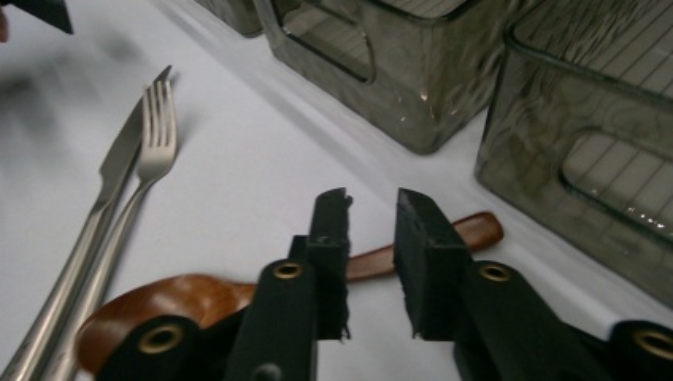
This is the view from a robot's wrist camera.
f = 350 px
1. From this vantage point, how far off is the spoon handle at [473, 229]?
14.6 cm.
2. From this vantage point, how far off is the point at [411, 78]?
14.6 cm.
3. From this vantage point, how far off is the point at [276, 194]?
18.2 cm.
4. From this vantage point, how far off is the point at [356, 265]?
14.4 cm.
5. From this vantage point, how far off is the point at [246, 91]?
23.3 cm.
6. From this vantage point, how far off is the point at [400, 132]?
17.7 cm.
